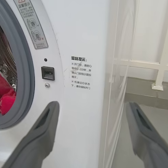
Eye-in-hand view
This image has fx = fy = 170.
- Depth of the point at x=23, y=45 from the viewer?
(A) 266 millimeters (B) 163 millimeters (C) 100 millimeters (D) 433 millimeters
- A
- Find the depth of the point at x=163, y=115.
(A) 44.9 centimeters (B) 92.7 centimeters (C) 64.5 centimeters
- B
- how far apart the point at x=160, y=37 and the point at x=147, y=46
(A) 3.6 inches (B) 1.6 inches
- A
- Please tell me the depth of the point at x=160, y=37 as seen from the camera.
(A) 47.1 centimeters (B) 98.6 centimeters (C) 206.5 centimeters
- B
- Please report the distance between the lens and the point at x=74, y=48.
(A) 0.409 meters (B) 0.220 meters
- B
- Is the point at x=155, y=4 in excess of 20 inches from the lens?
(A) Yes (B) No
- A
